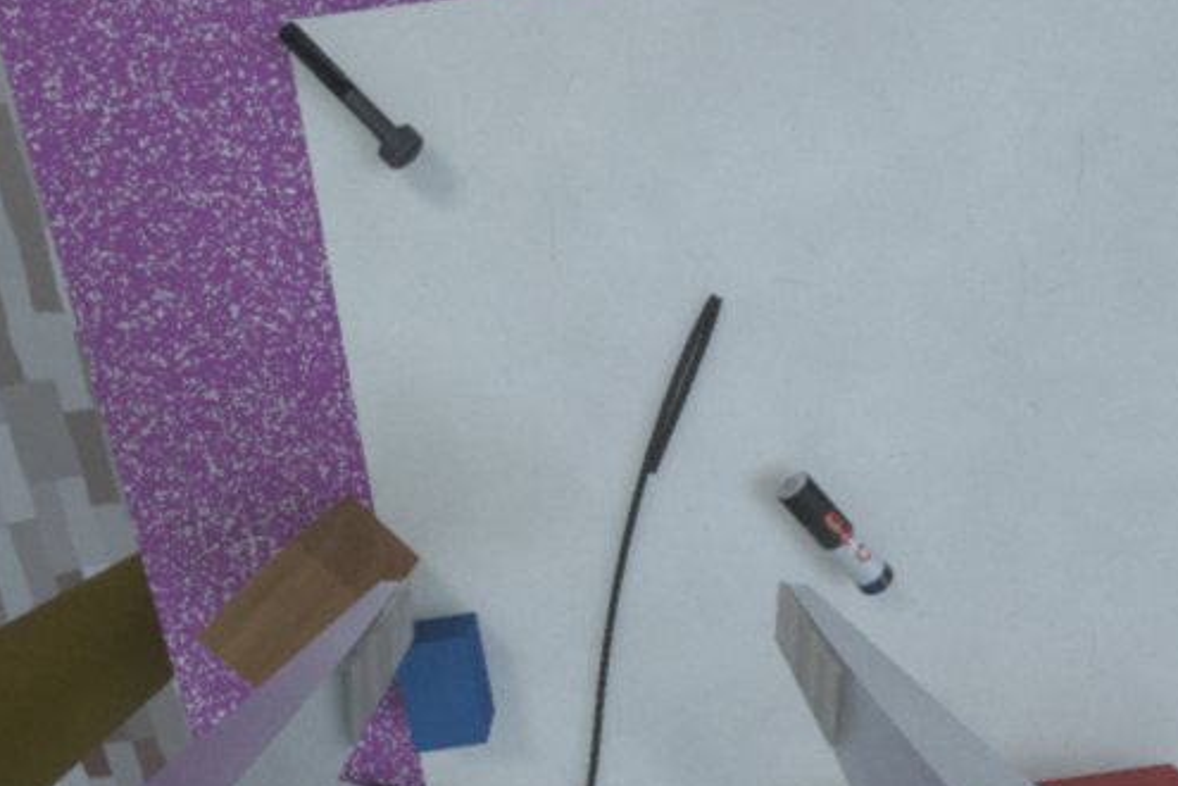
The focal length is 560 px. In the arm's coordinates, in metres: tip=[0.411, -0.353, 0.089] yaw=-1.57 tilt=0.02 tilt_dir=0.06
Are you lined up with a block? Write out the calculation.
Block: at (446, 684)
Spot straight below the gripper: (596, 502)
Gap right in the image ≈ -0.054 m
Gap up in the image ≈ -0.063 m
Image right, in the arm's axes = (cos(yaw), sin(yaw)) = (cos(-1.57), sin(-1.57)) = (0.001, -1.000)
Image up, in the arm's axes = (-sin(yaw), cos(yaw)) = (1.000, 0.001)
Move = gap right · image right + gap up · image up = -0.054 · (0.001, -1.000) + (-0.063) · (1.000, 0.001) = (-0.063, 0.054) m
New position = tip + move = (0.411, -0.353) + (-0.063, 0.054) = (0.348, -0.299) m
Distance to move = √((-0.063)² + 0.054²) = 0.083 m
Lined up (within 0.02 m)? 0.083 ≥ 0.02, so no
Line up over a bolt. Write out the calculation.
Bolt: at (393, 139)
Spot straight below the gripper: (596, 502)
Gap right in the image ≈ -0.067 m
Gap up in the image ≈ 0.127 m
Image right, in the arm's axes = (cos(yaw), sin(yaw)) = (cos(-1.57), sin(-1.57)) = (0.001, -1.000)
Image up, in the arm's axes = (-sin(yaw), cos(yaw)) = (1.000, 0.001)
Move = gap right · image right + gap up · image up = -0.067 · (0.001, -1.000) + 0.127 · (1.000, 0.001) = (0.127, 0.067) m
New position = tip + move = (0.411, -0.353) + (0.127, 0.067) = (0.538, -0.286) m
Distance to move = √(0.127² + 0.067²) = 0.144 m
Lined up already (within 0.02 m)? 0.144 ≥ 0.02, so no
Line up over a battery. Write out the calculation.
Battery: at (834, 534)
Spot straight below the gripper: (596, 502)
Gap right in the image ≈ 0.085 m
Gap up in the image ≈ -0.006 m
Image right, in the arm's axes = (cos(yaw), sin(yaw)) = (cos(-1.57), sin(-1.57)) = (0.001, -1.000)
Image up, in the arm's axes = (-sin(yaw), cos(yaw)) = (1.000, 0.001)
Move = gap right · image right + gap up · image up = 0.085 · (0.001, -1.000) + (-0.006) · (1.000, 0.001) = (-0.006, -0.085) m
New position = tip + move = (0.411, -0.353) + (-0.006, -0.085) = (0.405, -0.438) m
Distance to move = √((-0.006)² + (-0.085)²) = 0.085 m
Lined up already (within 0.02 m)? 0.085 ≥ 0.02, so no
